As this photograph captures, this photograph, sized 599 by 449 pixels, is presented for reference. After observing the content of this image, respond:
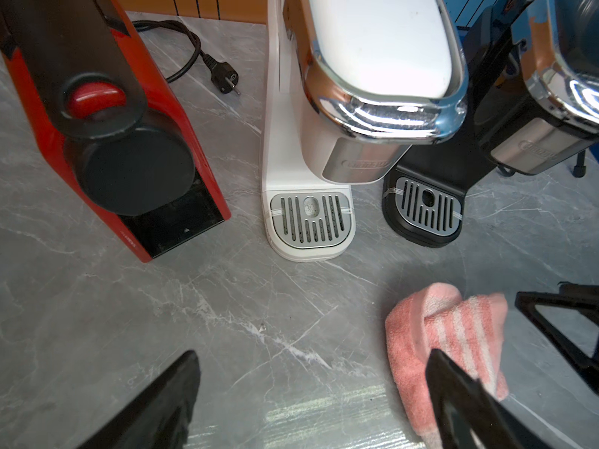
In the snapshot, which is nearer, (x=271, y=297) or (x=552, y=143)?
(x=552, y=143)

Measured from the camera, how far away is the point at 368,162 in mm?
156

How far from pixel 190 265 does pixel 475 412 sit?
0.29 metres

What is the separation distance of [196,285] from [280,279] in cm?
9.3

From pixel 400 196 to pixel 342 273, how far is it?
13.4 centimetres

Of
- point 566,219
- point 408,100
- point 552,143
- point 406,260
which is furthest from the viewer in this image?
point 566,219

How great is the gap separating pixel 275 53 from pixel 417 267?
0.29m

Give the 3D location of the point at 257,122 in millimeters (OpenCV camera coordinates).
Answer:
(-64, -147, 389)

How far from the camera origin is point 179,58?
0.41m

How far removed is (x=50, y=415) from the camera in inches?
9.24

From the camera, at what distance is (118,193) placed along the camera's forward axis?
0.514 feet

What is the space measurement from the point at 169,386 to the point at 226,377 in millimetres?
210

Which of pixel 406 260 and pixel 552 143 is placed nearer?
pixel 552 143

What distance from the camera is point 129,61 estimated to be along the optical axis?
5.81 inches

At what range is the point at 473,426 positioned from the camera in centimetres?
6.8

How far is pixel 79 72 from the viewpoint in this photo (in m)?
0.12

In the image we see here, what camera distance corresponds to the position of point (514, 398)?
0.954 feet

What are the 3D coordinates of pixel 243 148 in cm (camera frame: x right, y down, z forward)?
(-8.0, -10.3, 36.8)

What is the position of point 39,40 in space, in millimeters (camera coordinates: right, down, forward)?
(-127, -84, 130)

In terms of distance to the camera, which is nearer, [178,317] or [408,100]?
[408,100]

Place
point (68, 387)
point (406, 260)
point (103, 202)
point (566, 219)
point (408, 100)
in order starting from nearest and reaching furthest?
point (408, 100) < point (103, 202) < point (68, 387) < point (406, 260) < point (566, 219)

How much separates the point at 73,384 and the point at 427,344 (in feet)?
1.09

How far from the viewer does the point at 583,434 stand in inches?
11.26
